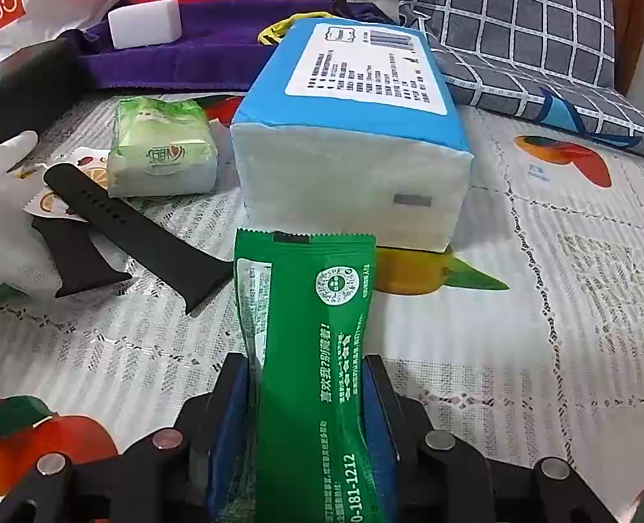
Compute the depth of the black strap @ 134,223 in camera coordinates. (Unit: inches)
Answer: 6.4 in from the camera.
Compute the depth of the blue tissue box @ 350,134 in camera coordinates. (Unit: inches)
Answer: 5.1 in from the camera.
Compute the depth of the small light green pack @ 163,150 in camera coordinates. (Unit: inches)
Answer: 6.6 in from the camera.
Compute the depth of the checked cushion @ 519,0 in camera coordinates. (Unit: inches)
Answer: 12.2 in from the camera.
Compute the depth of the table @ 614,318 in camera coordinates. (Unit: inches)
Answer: 5.7 in from the camera.
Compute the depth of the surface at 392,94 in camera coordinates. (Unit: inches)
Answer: 5.7 in from the camera.
